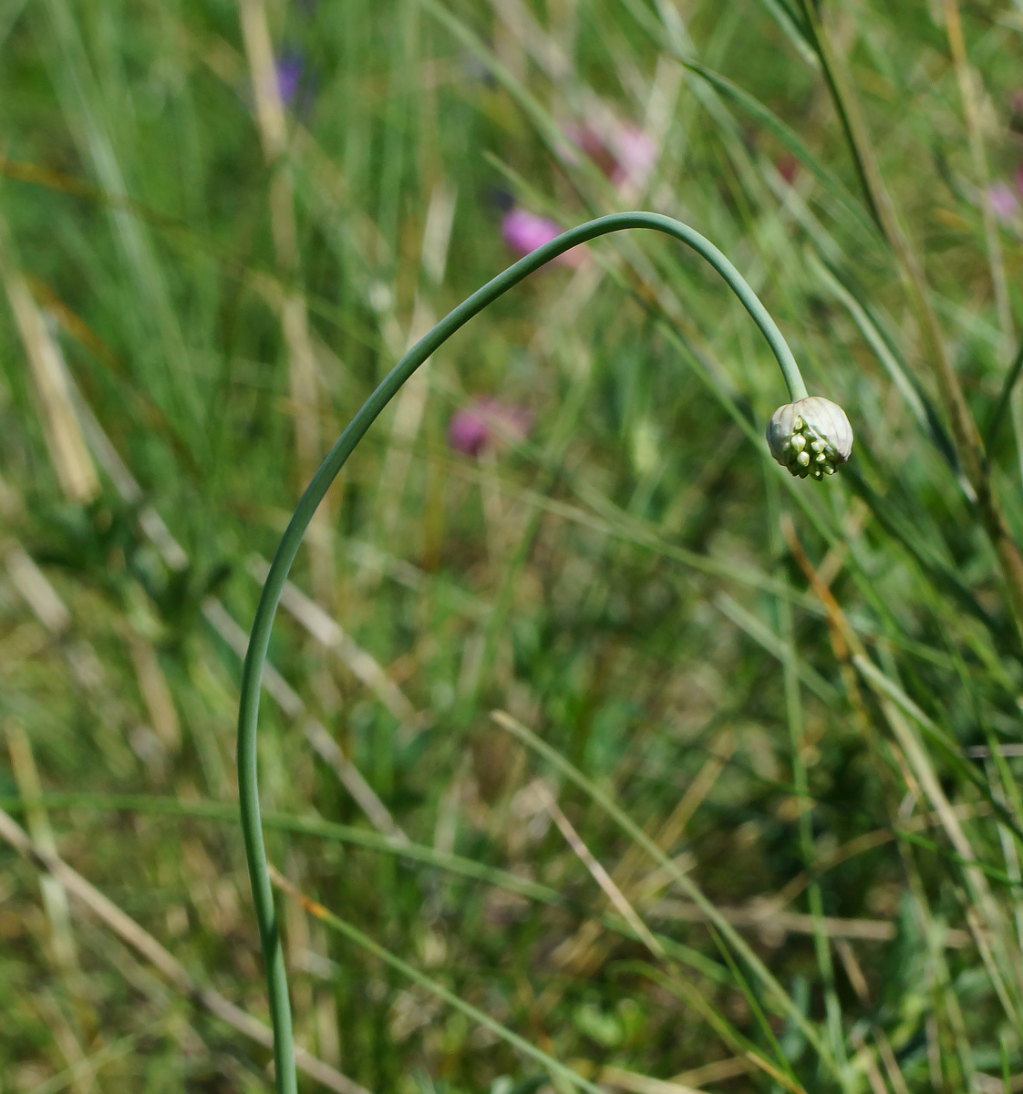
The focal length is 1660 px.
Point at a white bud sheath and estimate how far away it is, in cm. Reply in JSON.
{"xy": [811, 433], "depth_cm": 29.1}
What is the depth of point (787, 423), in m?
0.291
